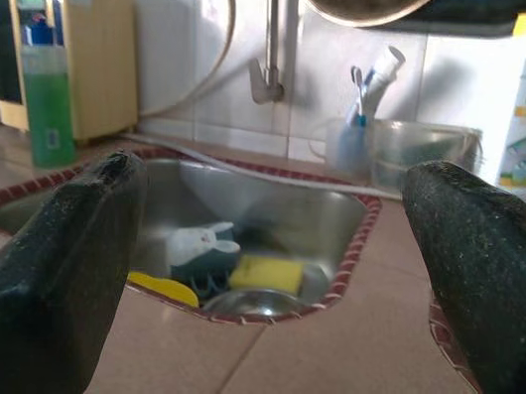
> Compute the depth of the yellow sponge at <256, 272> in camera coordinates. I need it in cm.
58.0 cm.
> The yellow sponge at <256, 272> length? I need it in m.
0.098 m.
